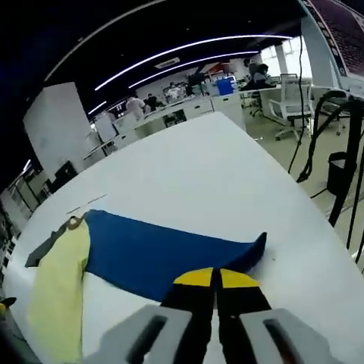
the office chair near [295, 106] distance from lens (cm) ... 154
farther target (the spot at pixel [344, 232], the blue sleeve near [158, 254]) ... spot at pixel [344, 232]
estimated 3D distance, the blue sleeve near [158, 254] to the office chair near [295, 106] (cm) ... 227
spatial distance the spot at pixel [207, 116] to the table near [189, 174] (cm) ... 66
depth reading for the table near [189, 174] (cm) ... 37
